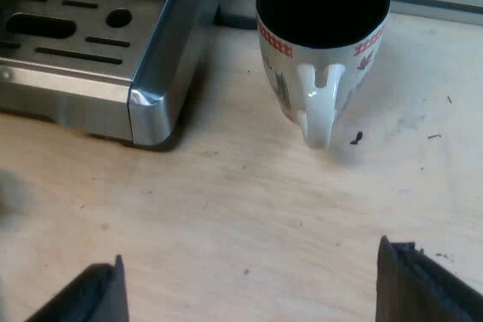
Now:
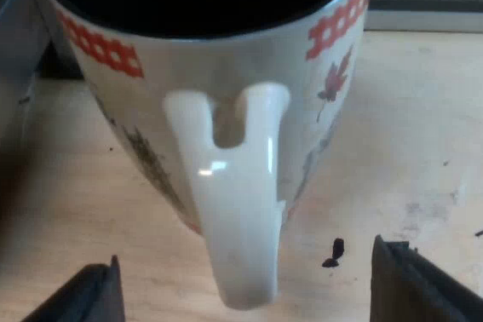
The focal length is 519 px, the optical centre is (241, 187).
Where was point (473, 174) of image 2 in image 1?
[437, 107]
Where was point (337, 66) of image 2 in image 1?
[366, 57]
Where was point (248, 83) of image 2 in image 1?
[330, 63]
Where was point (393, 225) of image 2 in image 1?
[389, 129]
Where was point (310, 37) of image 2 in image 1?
[355, 49]
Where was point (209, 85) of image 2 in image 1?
[316, 63]
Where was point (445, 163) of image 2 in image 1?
[423, 100]
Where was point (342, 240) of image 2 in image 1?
[361, 132]
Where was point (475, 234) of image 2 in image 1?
[428, 137]
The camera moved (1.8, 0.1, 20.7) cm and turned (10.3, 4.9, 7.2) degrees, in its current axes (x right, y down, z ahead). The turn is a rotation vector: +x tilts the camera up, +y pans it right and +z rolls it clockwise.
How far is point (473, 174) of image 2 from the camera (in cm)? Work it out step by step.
Same point in image 1: (437, 107)
Lens distortion: small
Without the rotation = (437, 107) rotated by (-10.3, -4.9, -7.2) degrees = (380, 181)
Parallax in x = 380 - 473 = -93 px
Pixels from centre = 380 - 241 = 139 px
Depth = (focal length * move right - pixels from centre * move ahead) / parallax = (519 * 1.8 - 139 * 20.7) / (-93) = (934.2 - 2877.3) / (-93) = -1943.1 / (-93) = 20.9 cm
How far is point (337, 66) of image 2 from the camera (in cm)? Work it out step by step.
Same point in image 1: (366, 57)
Lens distortion: small
Without the rotation = (366, 57) rotated by (-10.3, -4.9, -7.2) degrees = (306, 143)
Parallax in y = 143 - 66 = 77 px
Pixels from centre = 143 - 187 = -44 px
Depth = (focal length * move down - pixels from centre * move ahead) / parallax = (519 * 0.1 - (-44) * 20.7) / 77 = (51.9 - (-910.8)) / 77 = 962.7 / 77 = 12.5 cm
